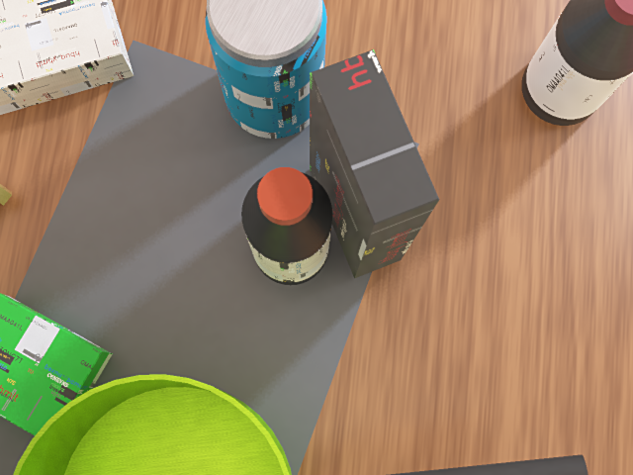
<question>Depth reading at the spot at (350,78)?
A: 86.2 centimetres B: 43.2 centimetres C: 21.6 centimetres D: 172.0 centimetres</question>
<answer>B</answer>
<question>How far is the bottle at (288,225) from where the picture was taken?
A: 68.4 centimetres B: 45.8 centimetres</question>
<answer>B</answer>
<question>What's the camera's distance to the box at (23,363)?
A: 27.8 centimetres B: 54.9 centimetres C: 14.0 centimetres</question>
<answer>B</answer>
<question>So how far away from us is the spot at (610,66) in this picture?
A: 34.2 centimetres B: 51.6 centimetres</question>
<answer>B</answer>
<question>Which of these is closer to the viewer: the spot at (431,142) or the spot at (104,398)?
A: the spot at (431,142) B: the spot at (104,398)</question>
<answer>B</answer>
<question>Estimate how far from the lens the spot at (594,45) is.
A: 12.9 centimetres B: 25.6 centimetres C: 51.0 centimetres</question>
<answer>C</answer>
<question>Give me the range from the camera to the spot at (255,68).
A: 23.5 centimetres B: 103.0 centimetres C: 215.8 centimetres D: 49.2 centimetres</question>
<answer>D</answer>
